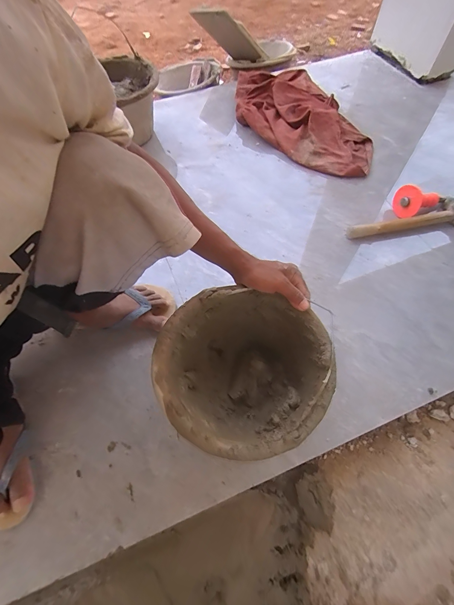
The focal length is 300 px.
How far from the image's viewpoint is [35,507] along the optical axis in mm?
495

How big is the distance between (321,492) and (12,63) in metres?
0.635

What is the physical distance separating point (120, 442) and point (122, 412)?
50 millimetres

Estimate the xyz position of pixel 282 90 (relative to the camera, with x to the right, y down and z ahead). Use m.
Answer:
(0.183, -0.704, 0.997)

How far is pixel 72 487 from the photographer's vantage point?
0.509 meters

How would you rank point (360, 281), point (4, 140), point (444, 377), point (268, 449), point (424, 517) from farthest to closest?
point (360, 281)
point (444, 377)
point (424, 517)
point (268, 449)
point (4, 140)

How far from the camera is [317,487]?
0.514 metres

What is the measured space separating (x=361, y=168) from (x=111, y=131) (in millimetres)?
784

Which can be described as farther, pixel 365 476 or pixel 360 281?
pixel 360 281

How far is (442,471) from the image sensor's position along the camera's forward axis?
21.46 inches

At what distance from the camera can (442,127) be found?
0.936 meters

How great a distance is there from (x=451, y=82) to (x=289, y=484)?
4.768 ft

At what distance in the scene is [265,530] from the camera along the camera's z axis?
482 millimetres

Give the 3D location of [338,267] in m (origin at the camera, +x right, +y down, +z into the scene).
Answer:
(0.262, -0.082, 0.706)

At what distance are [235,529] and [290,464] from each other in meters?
0.133

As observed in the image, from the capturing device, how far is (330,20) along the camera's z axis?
2068 mm

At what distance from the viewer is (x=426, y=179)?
0.851m

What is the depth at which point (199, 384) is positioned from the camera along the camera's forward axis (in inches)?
20.25

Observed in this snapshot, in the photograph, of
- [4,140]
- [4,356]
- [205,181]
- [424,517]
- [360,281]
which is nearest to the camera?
[4,140]

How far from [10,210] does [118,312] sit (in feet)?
1.384

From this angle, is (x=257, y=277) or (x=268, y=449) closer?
(x=268, y=449)

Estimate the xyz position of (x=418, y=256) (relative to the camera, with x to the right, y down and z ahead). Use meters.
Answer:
(0.456, -0.110, 0.715)

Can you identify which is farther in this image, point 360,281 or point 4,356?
point 360,281
